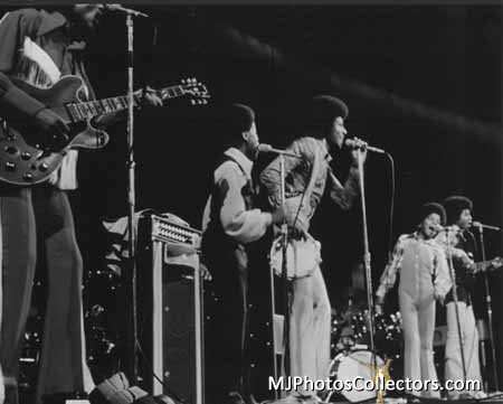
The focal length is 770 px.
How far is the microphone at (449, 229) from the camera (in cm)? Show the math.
Edge pixels: (437, 229), (460, 228)
Actual span across the line of sight ≈ 13.3 cm
Span in the image = √((460 − 437)² + (229 − 228)²) = 23 px
Distance = focal length × actual span / span in the image = 770 × 13.3 / 23 = 445.3 cm
